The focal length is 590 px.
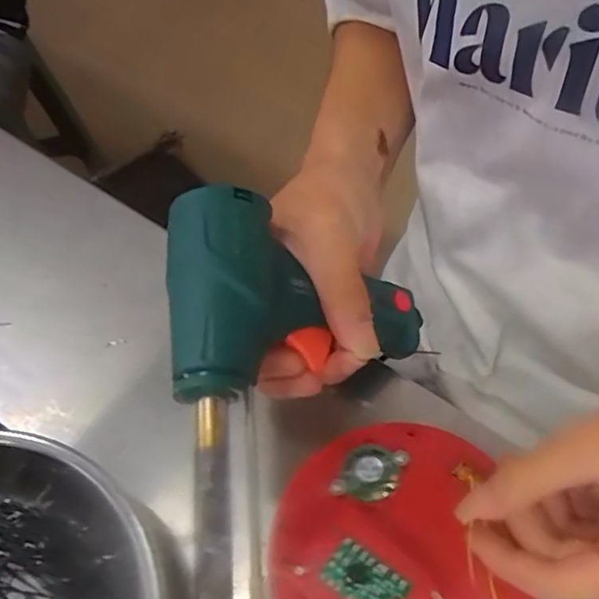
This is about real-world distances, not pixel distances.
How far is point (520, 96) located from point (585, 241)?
0.274ft

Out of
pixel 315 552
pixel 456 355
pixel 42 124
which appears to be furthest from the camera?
pixel 42 124

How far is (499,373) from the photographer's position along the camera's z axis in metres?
0.36

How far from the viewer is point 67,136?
138.4cm

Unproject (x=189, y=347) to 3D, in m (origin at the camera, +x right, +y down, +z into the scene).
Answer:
(-0.041, 0.019, 0.227)

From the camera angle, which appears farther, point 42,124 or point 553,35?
point 42,124

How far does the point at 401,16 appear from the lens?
320 mm

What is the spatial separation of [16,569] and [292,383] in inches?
6.02

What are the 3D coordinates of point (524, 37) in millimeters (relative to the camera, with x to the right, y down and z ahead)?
(90, -105, 233)

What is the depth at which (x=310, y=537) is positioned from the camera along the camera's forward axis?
25.9 centimetres

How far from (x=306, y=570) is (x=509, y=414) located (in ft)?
0.59

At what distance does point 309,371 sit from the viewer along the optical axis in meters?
0.26

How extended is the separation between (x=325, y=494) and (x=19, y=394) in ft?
0.62

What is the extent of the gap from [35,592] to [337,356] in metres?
0.17

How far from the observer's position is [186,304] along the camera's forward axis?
23.4cm

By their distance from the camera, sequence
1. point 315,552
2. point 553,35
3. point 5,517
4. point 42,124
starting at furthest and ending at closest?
point 42,124
point 5,517
point 315,552
point 553,35

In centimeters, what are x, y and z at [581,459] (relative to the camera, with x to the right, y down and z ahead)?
(11.1, 6.3, 21.8)

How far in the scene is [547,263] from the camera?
1.004 feet

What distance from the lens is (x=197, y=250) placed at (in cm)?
24.0

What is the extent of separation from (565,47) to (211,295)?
16.7 centimetres

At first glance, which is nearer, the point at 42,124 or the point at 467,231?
the point at 467,231

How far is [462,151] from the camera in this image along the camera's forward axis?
307 mm

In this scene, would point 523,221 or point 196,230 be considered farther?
point 523,221
